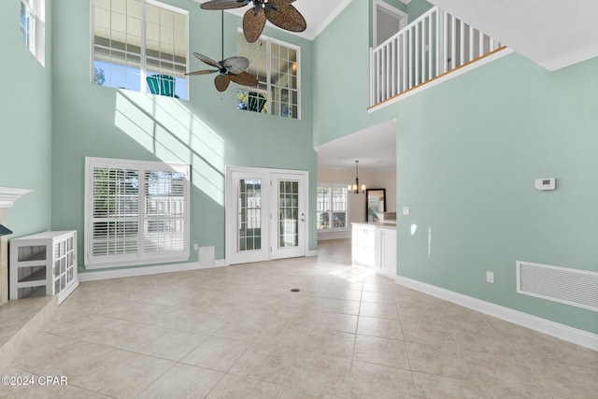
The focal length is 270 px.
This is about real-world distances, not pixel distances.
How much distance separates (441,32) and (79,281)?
6.55m

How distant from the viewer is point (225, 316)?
3.00 metres

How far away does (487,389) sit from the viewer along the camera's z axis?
1.80 metres

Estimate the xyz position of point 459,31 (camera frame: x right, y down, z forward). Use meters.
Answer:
(2.71, -2.85, 4.52)

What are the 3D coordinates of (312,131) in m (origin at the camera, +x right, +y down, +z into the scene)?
(0.33, -1.65, 6.45)

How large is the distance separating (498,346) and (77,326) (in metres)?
4.05

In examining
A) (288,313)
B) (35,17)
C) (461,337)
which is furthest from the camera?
(35,17)

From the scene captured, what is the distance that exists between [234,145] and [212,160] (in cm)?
55

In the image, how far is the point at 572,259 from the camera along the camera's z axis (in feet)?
8.02

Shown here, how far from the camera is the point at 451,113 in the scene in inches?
136

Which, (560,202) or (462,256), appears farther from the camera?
(462,256)

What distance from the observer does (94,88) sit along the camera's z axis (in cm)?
445

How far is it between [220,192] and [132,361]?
141 inches

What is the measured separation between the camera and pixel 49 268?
313cm

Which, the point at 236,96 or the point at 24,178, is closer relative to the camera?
the point at 24,178

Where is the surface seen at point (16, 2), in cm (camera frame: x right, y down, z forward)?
(-329, -230, 311)

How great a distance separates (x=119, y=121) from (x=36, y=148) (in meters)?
1.24

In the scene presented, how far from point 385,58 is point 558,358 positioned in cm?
462

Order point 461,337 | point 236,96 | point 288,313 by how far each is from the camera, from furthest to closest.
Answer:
1. point 236,96
2. point 288,313
3. point 461,337

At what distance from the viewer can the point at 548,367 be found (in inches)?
80.3

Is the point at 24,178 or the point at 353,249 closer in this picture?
the point at 24,178

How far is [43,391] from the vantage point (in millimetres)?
1781

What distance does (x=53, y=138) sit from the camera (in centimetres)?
421
